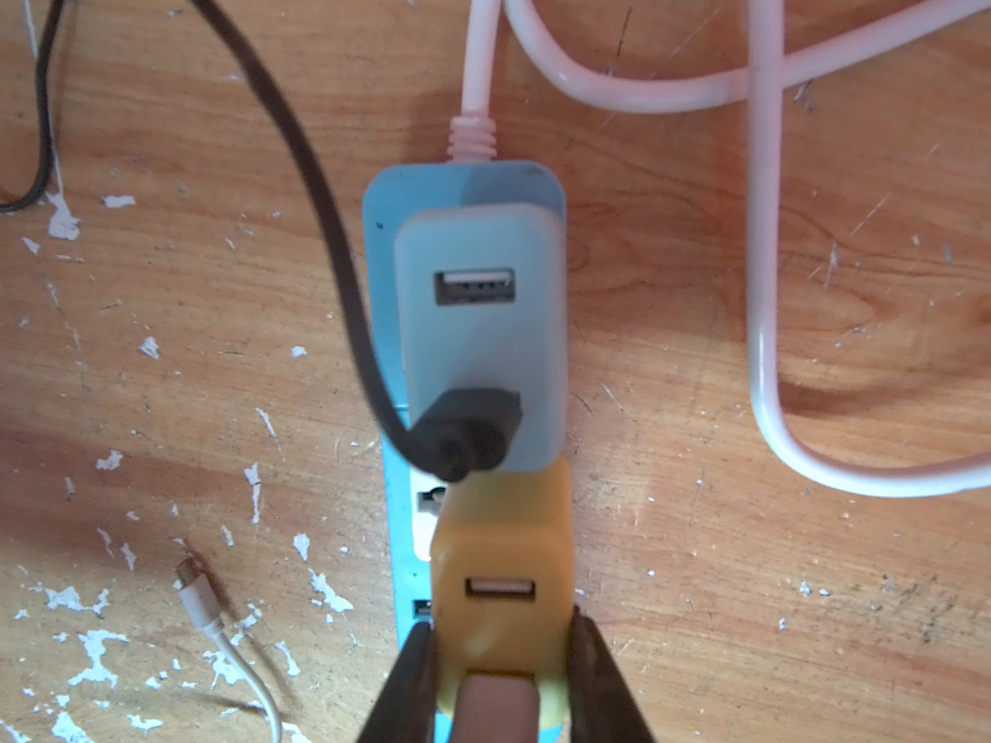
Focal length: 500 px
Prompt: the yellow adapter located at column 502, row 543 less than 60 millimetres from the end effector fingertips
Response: yes

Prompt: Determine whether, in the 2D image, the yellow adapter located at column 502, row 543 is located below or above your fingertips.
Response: above

